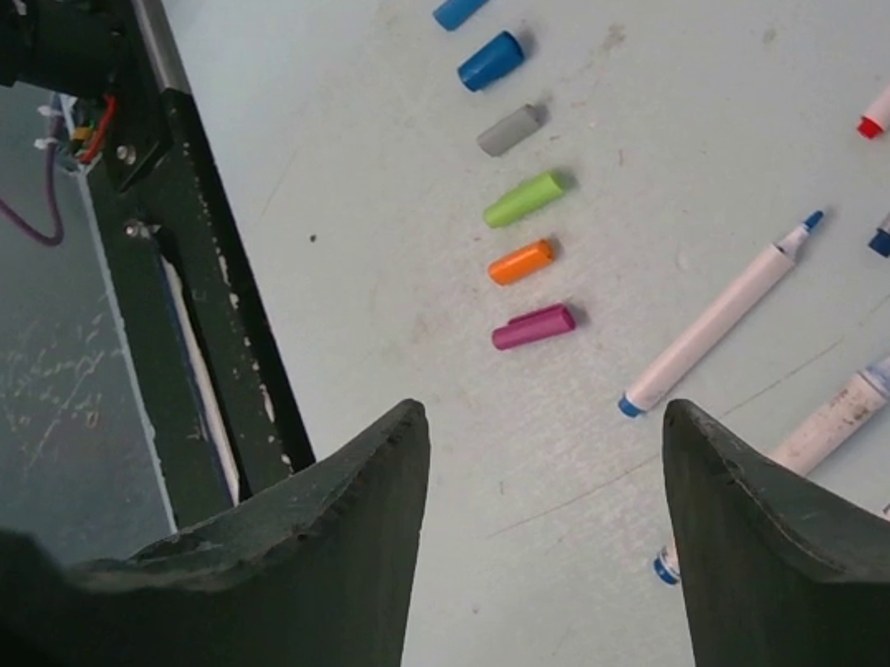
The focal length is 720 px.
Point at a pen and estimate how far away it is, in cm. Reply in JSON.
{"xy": [771, 263], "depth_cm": 27.3}
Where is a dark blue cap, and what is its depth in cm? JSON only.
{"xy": [498, 57], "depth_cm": 34.1}
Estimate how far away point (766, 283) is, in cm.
27.6
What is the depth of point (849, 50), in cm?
26.9
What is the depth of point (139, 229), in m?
0.507
